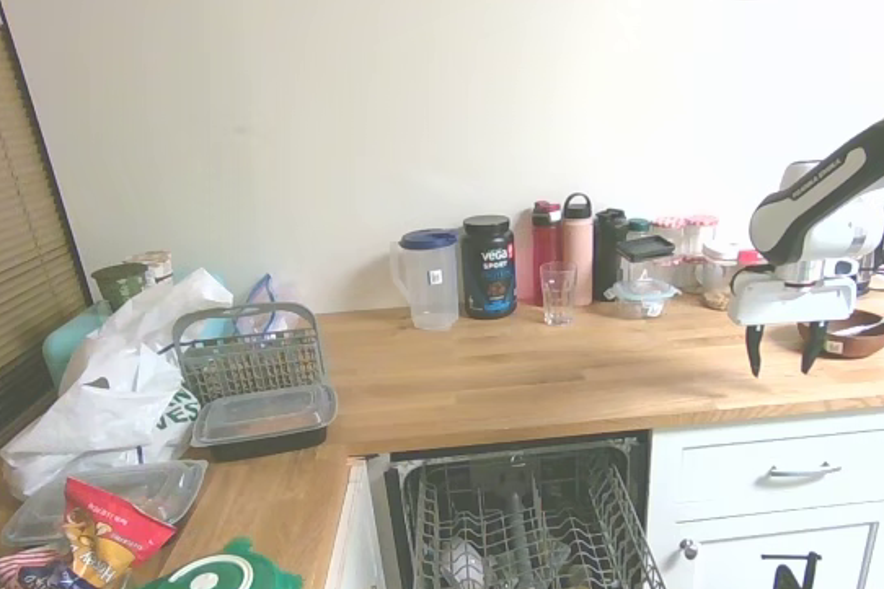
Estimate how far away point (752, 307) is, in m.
1.030
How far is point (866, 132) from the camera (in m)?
0.738
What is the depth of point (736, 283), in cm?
102.8
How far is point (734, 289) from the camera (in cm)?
103.1
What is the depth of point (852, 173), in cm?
75.6
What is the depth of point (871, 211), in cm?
87.2
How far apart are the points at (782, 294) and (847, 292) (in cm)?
10.4
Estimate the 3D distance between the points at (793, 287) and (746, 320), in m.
0.085
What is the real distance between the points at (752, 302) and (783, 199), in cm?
21.2
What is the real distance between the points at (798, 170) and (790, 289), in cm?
18.2
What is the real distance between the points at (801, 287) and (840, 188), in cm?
26.7
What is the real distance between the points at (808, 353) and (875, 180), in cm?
40.5
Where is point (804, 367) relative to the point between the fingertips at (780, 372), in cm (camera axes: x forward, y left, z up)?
-0.5, -3.9, 0.8
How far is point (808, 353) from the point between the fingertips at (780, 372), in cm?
5.4
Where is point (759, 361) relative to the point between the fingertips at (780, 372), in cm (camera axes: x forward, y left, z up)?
-2.3, 4.5, 2.0
